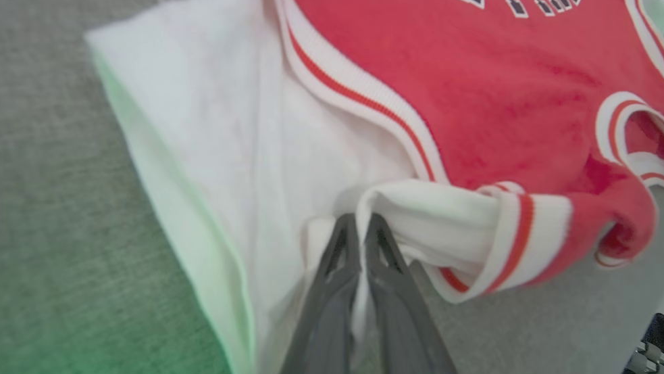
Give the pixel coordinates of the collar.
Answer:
[547, 230]

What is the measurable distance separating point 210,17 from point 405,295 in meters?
0.084

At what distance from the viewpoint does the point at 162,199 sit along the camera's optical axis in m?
0.077

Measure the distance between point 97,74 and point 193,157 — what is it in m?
0.031

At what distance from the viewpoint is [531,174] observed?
11.8 centimetres

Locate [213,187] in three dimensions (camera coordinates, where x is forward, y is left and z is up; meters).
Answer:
(0.079, 0.027, 0.000)

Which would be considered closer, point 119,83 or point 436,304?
point 119,83

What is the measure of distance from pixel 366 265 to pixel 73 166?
0.220 feet

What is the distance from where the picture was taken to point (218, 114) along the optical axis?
0.083 m

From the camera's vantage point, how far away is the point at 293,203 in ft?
0.293

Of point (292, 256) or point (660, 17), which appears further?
point (660, 17)

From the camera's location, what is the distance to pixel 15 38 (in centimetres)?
7.7

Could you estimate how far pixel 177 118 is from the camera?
7.8 centimetres

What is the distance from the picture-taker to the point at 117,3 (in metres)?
0.087

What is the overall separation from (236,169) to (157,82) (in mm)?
26

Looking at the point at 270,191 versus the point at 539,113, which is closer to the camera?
the point at 270,191

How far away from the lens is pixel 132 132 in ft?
0.257

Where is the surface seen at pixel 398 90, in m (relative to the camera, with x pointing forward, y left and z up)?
(0.106, -0.021, 0.032)
